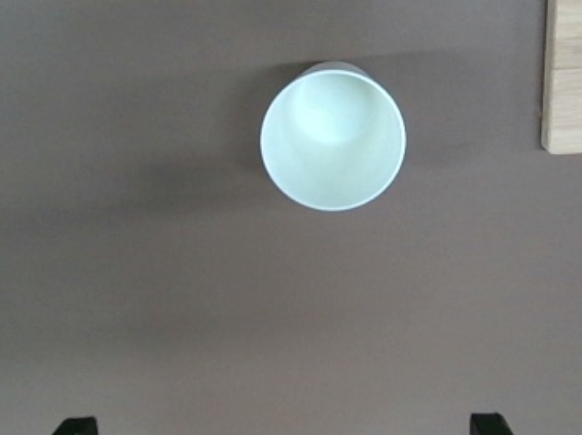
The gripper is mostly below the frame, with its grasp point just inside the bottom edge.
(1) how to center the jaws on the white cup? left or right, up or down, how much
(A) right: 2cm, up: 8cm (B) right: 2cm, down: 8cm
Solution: (A) right: 2cm, up: 8cm
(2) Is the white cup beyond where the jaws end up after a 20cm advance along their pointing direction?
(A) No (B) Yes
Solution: (B) Yes
